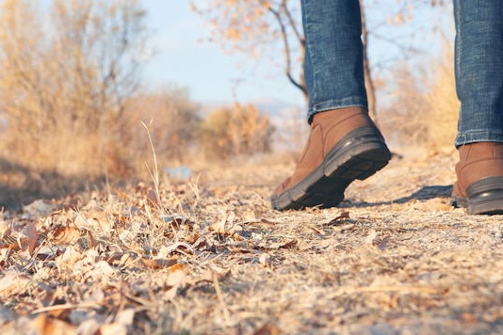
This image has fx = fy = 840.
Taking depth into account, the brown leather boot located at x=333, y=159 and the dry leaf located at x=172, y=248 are 29.4 centimeters apart.
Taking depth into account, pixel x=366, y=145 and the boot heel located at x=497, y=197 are 19.7 centimeters apart.
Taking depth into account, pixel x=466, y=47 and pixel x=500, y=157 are 16.4 centimeters apart.
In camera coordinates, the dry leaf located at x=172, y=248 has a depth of 101.9 centimeters.
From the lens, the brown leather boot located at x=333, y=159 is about 119.1 centimeters away.
